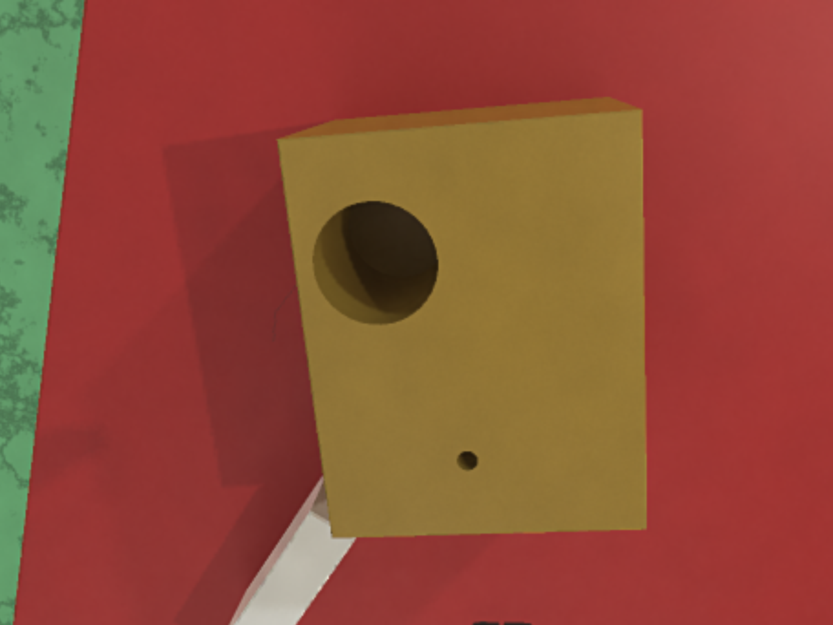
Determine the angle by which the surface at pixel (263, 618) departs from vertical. Approximately 90°.
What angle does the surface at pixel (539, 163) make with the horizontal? Approximately 0°.
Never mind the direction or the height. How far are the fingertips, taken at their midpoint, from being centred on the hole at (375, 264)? Approximately 48mm.
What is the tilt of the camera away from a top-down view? Approximately 18°.
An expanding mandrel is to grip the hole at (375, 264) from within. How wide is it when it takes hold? Approximately 33mm.
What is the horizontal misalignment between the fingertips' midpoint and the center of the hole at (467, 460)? Approximately 24mm.
